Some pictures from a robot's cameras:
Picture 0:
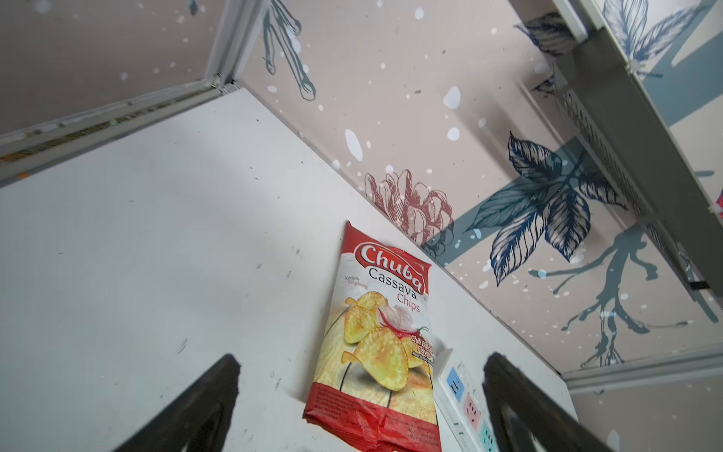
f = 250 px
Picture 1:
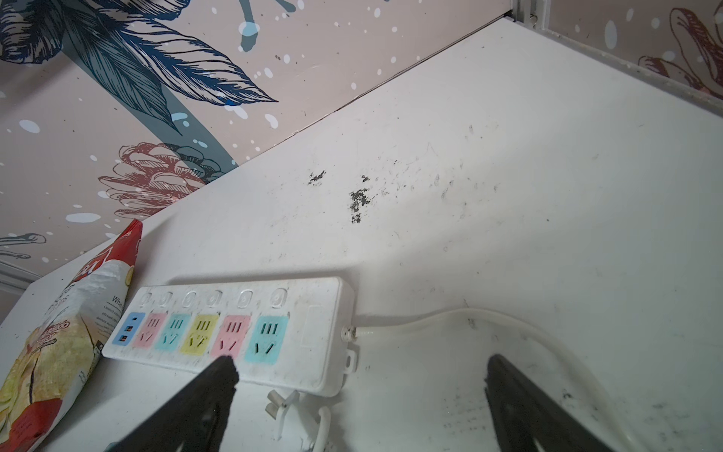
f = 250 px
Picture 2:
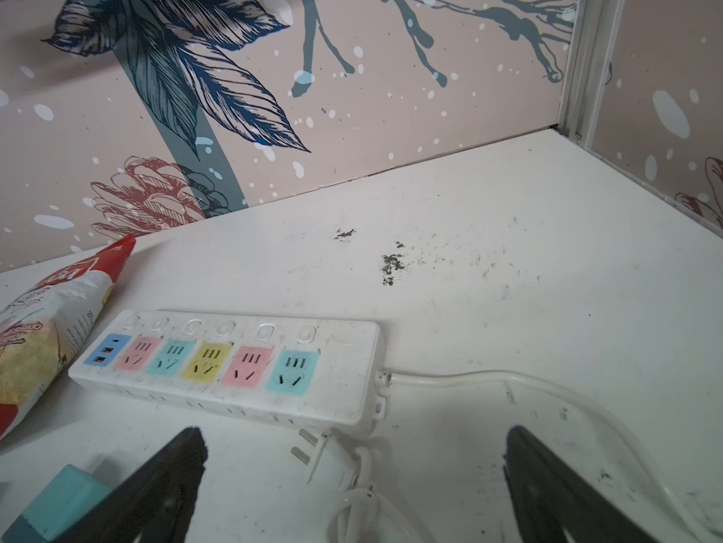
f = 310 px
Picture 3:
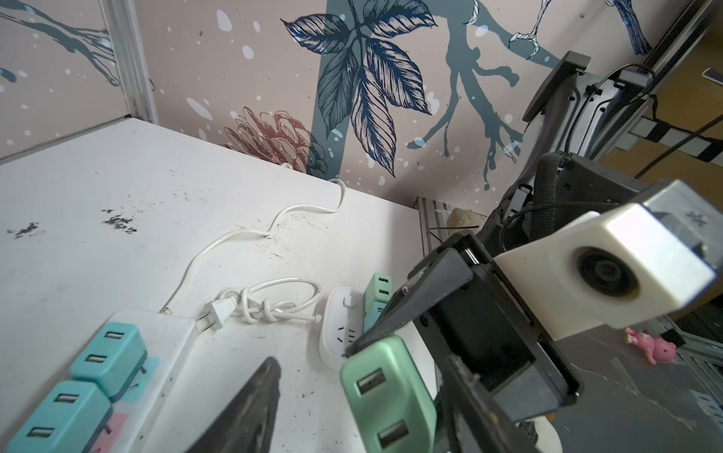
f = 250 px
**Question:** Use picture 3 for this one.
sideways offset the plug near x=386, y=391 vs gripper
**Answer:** The side offset from the fingertips to the plug near x=386, y=391 works out to 0.011 m to the right.

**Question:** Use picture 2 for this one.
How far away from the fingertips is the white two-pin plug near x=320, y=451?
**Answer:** Distance from the fingertips to the white two-pin plug near x=320, y=451: 0.112 m.

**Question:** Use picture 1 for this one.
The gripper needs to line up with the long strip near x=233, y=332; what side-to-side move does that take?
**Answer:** The side-to-side move that centers the gripper on the long strip near x=233, y=332 is 0.109 m to the left.

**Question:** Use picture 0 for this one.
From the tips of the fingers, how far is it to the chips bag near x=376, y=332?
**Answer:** The separation between the fingertips and the chips bag near x=376, y=332 measures 0.245 m.

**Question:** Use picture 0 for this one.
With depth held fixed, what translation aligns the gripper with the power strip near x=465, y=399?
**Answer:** The planar move that aligns the end effector with the power strip near x=465, y=399 is 0.166 m to the right and 0.320 m down.

